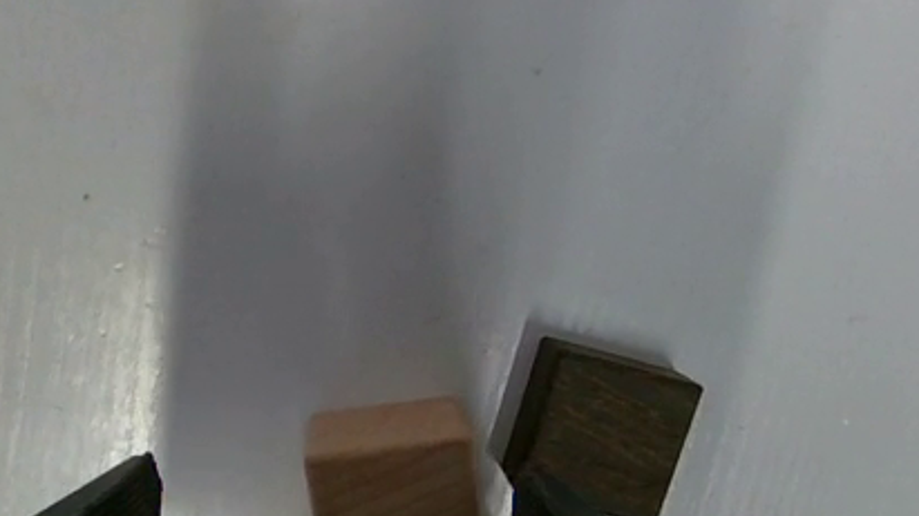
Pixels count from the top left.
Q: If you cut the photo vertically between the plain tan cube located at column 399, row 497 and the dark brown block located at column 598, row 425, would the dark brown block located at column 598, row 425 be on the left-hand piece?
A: No.
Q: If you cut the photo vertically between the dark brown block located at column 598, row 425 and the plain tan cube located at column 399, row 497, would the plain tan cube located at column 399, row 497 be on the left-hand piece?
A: Yes.
